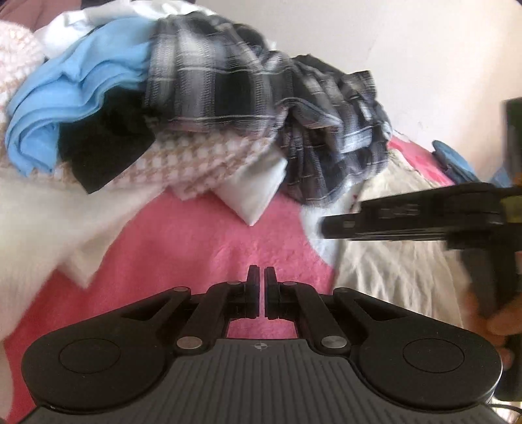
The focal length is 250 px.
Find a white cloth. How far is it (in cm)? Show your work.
Position in the image: (257, 192)
Edges: (230, 208), (284, 169)
Size in pixels = sqrt((284 - 230)^2 + (208 - 169)^2) = 67 px
True size: about 6.0 cm
Distance = focal length * true size / size in pixels = 250 * 6.0 / 67 = 22.4 cm
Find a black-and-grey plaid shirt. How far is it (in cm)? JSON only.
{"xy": [247, 97], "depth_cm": 13.9}
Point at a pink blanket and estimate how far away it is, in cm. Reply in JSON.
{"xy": [195, 254], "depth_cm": 17.6}
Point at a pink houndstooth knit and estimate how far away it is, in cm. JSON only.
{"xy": [195, 162], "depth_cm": 16.8}
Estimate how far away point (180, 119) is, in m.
0.129
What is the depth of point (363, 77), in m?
0.259
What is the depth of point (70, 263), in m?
0.115
